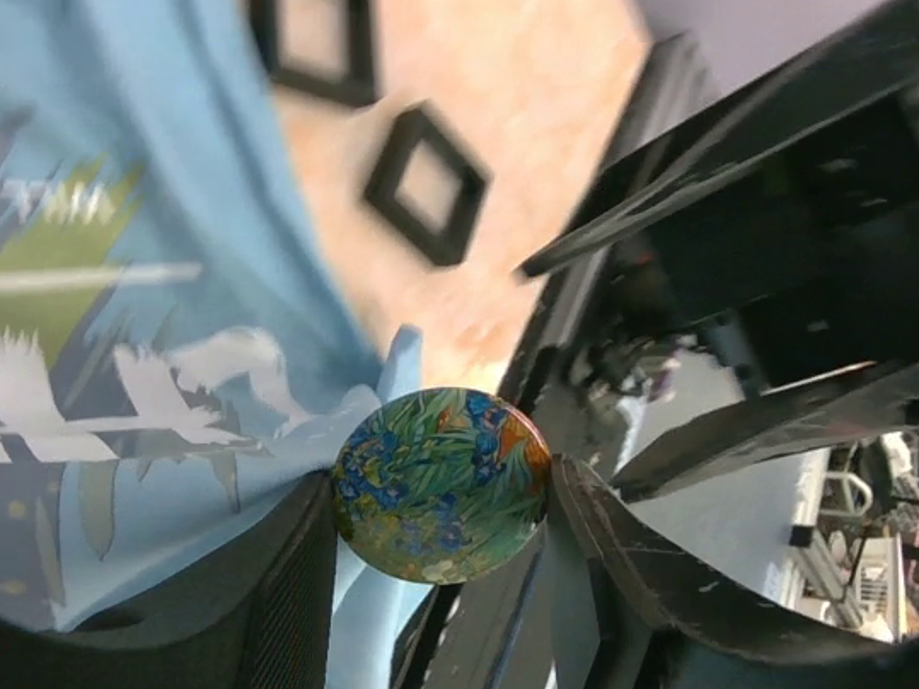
gripper aperture needed for the small black square box located at (416, 128)?
A. 7.7 cm
B. 4.8 cm
A. 7.7 cm
